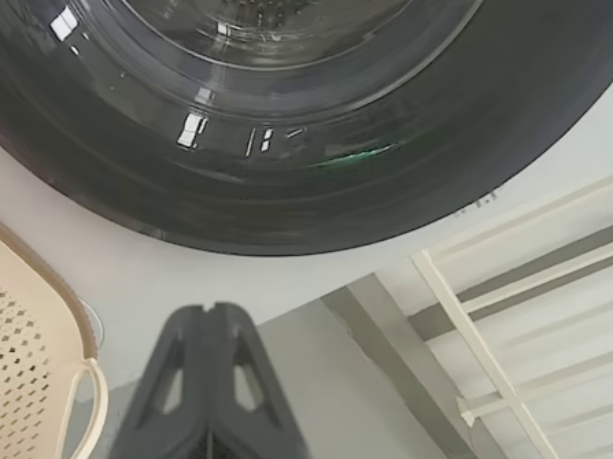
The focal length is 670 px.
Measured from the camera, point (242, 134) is 505 millimeters away.
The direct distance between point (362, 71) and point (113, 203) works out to 208 millimeters.
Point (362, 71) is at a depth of 502 millimeters.
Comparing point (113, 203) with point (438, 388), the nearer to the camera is point (113, 203).
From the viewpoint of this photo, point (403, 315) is 2009 millimeters away.
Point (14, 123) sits 456 millimeters from the camera.
